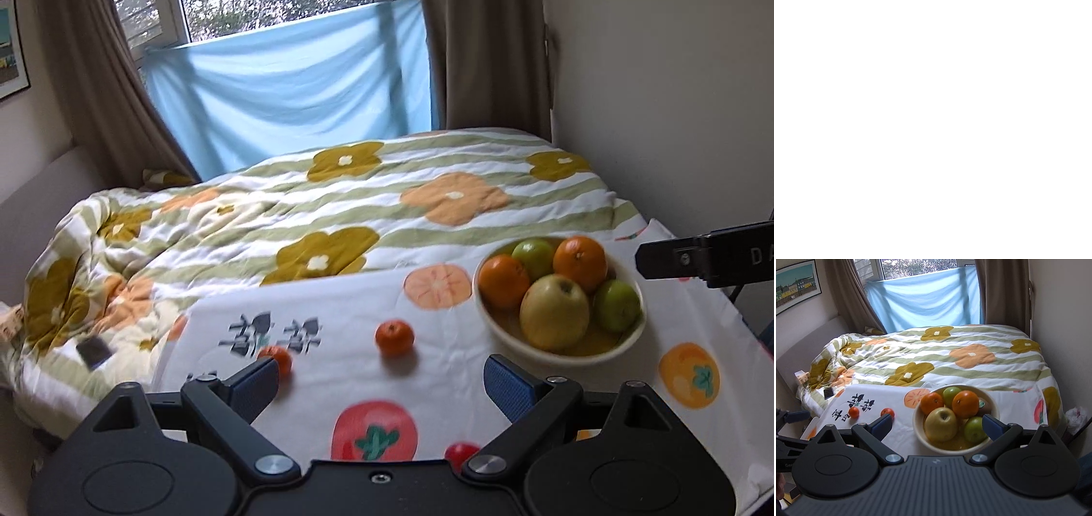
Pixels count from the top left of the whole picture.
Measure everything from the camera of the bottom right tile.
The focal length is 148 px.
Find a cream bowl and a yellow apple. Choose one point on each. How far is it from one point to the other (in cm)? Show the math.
Cream bowl: pixel (920, 433), depth ≈ 31.2 cm
Yellow apple: pixel (941, 424), depth ≈ 28.4 cm
Offset across the image ≈ 5.5 cm
Depth offset = 31.2 − 28.4 = 2.8 cm
Total distance = √(offset across the image² + depth offset²) = √(5.5² + 2.8²) = 6.2 cm
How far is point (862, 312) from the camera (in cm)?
155.7
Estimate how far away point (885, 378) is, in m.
0.902
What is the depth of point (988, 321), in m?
1.353
